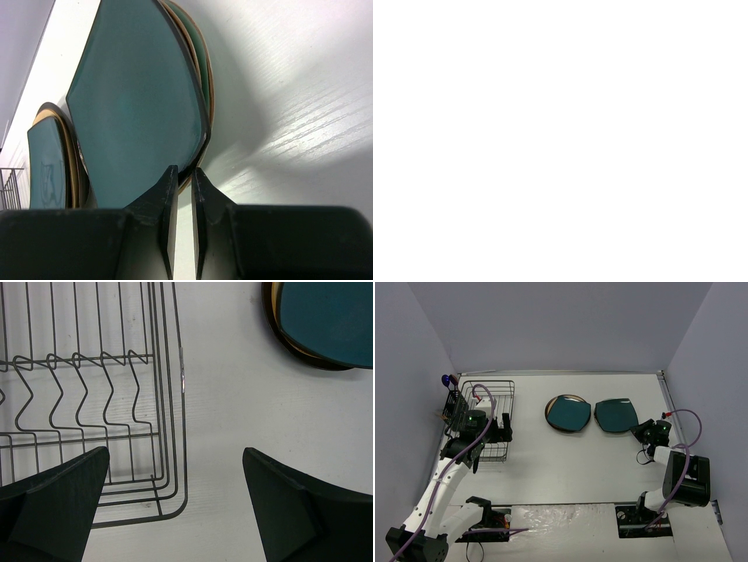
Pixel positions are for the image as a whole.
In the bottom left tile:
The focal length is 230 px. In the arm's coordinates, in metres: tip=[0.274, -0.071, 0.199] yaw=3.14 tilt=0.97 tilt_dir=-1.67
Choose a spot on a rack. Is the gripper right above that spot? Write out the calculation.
Rack: pixel (183, 387)
Where the gripper would land: (163, 447)
Error right in the image ≈ 0.028 m
Error up in the image ≈ 0.089 m
Image right, in the arm's axes = (cos(yaw), sin(yaw)) = (cos(3.14), sin(3.14)) = (-1.000, 0.002)
Image up, in the arm's axes = (-sin(yaw), cos(yaw)) = (-0.002, -1.000)
Move = error right · image right + error up · image up = 0.028 · (-1.000, 0.002) + 0.089 · (-0.002, -1.000) = (-0.028, -0.089) m
Target = tip + move = (0.274, -0.071) + (-0.028, -0.089) = (0.246, -0.160) m
Distance to move = √((-0.028)² + (-0.089)²) = 0.093 m
Lined up (within 0.02 m)? 0.093 ≥ 0.02, so no
